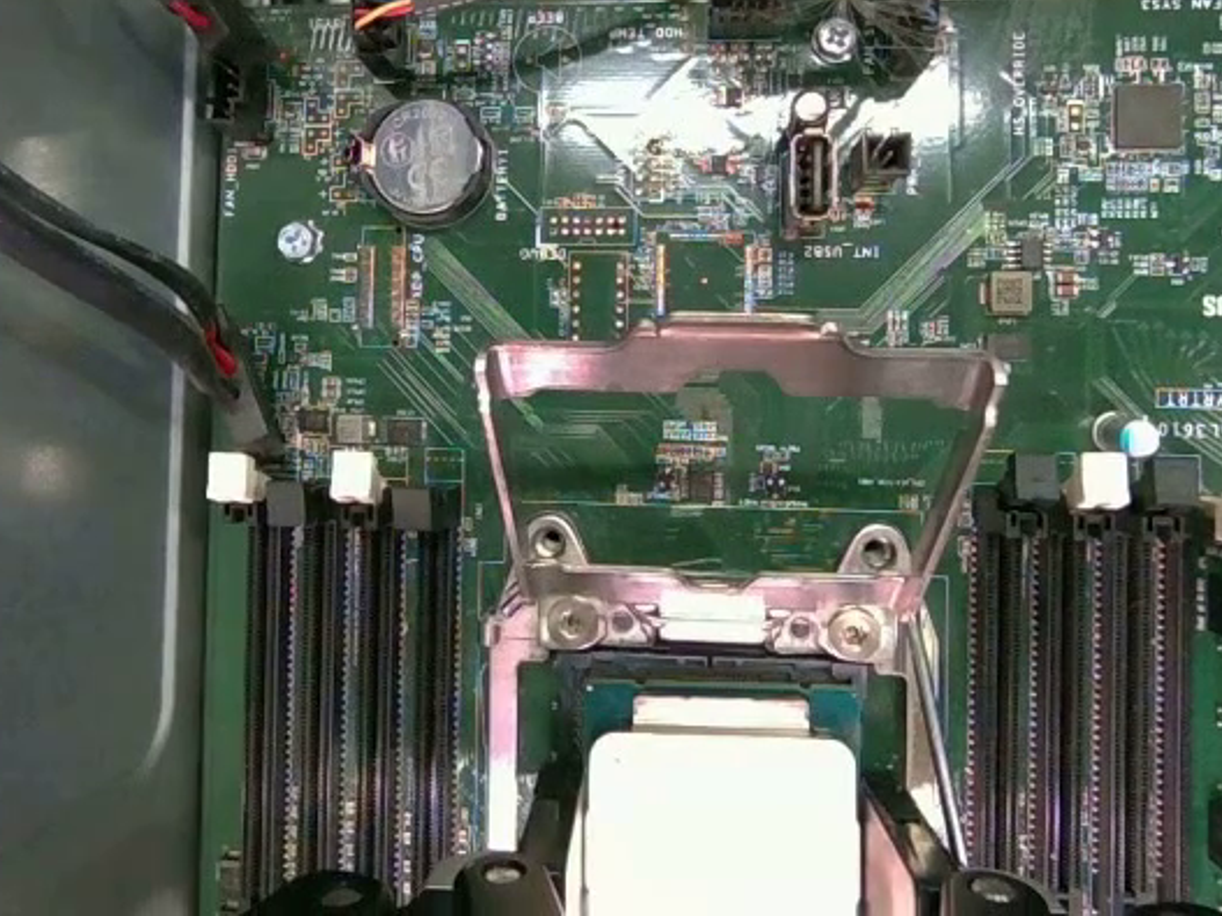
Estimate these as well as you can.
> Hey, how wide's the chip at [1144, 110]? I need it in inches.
0.4 in
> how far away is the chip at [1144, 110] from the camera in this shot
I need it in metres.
0.153 m
